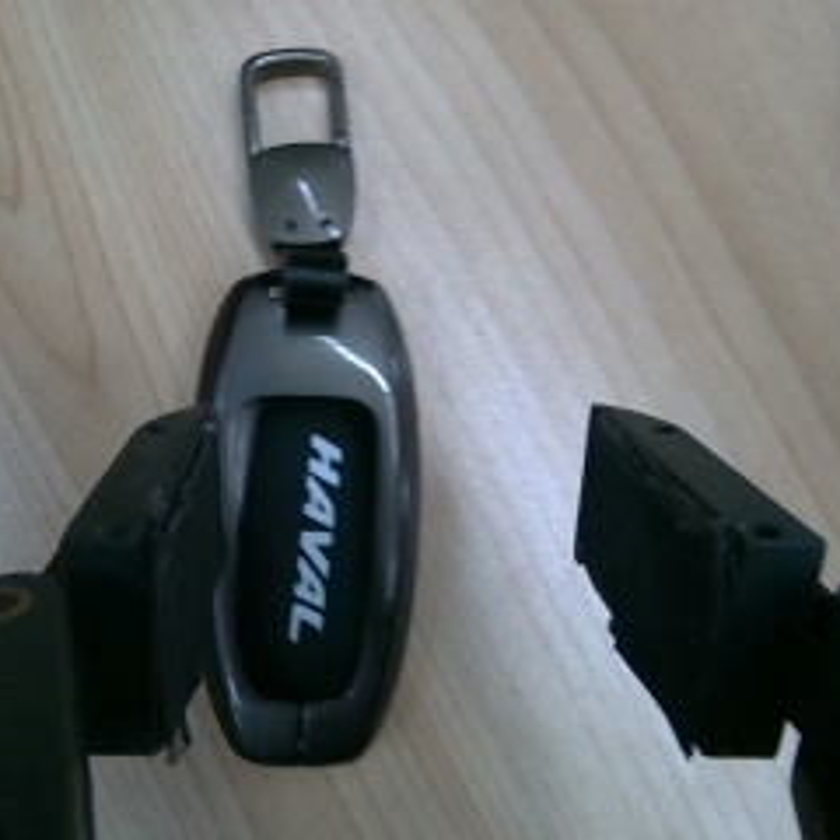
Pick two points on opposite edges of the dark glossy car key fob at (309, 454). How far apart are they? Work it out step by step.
Physical span ≈ 13.7 cm
Edge pixels: (300, 50), (317, 760)
Apparent span = √((317 − 300)² + (760 − 50)²) = 710 px
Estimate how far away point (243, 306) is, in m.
0.136
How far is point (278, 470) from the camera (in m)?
0.137
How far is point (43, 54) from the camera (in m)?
0.157
